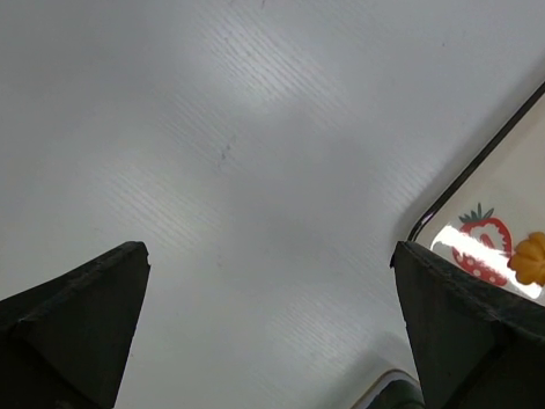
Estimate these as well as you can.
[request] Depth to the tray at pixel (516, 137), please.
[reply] 0.330 meters
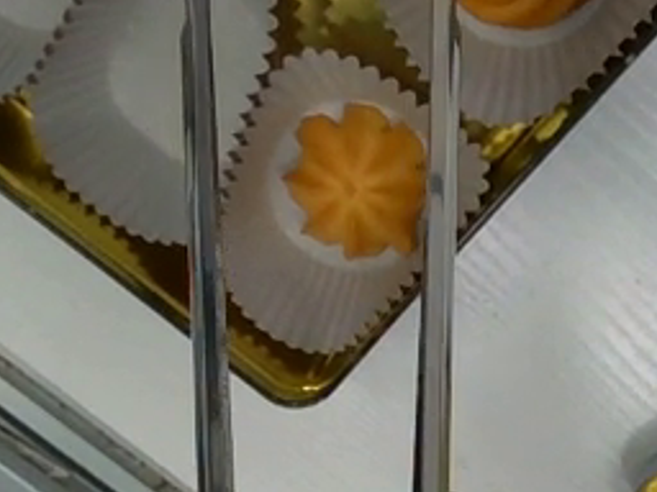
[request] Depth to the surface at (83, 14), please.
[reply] 0.263 meters
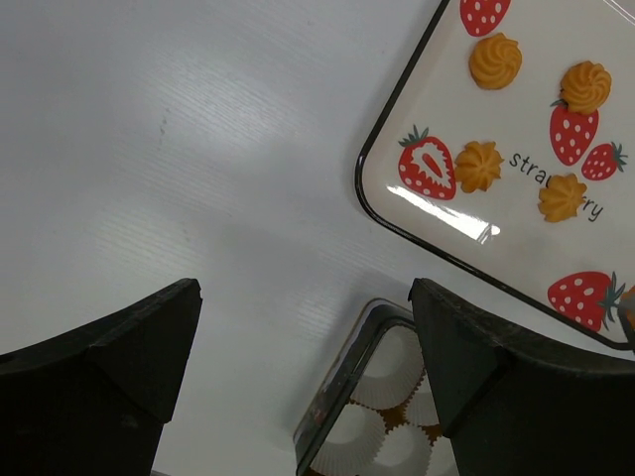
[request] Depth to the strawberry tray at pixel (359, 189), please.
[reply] 0.307 meters
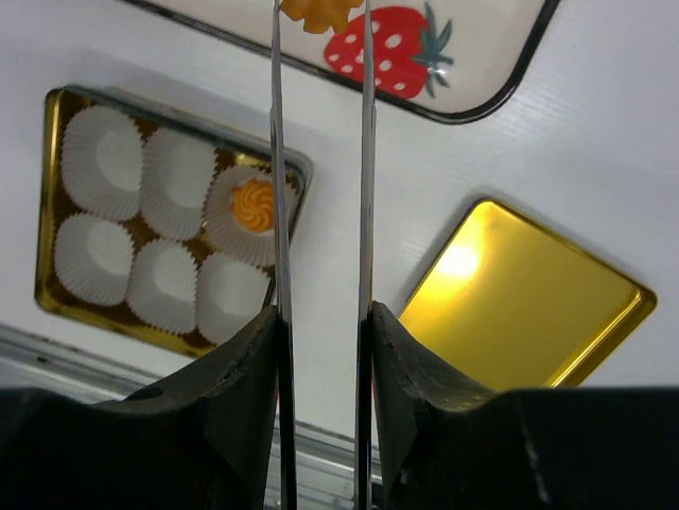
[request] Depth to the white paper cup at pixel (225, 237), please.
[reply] 0.319 meters
